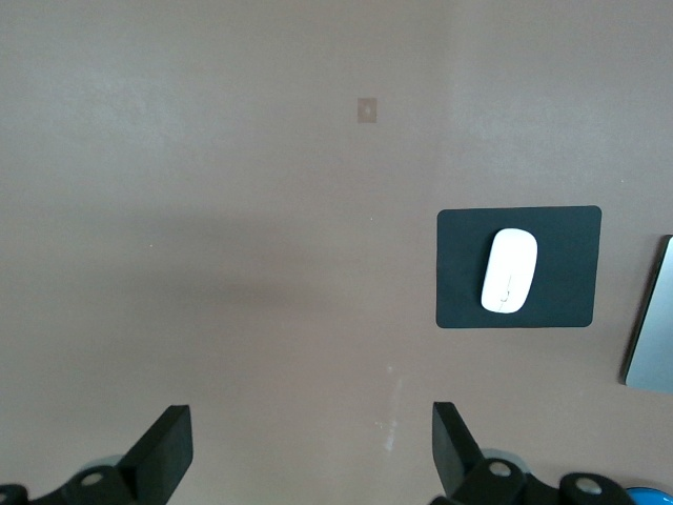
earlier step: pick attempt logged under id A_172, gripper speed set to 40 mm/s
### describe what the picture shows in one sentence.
a white computer mouse sits on a dark mat on a plain pale surface, with two black gripper fingers at the bottom and the edges of a grey object and a blue object on the right.

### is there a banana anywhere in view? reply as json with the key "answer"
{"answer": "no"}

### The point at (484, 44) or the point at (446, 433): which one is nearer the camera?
The point at (446, 433).

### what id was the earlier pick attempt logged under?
it was A_172

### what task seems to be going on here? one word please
grasping

